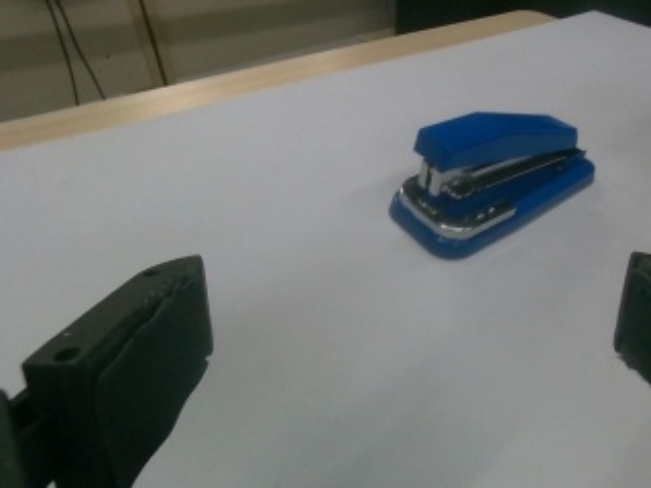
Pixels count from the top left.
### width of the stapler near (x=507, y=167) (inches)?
Roughly 2.7 inches

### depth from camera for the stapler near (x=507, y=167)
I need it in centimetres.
Roughly 24.6 centimetres

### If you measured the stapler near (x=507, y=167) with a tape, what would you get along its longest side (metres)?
Roughly 0.116 metres

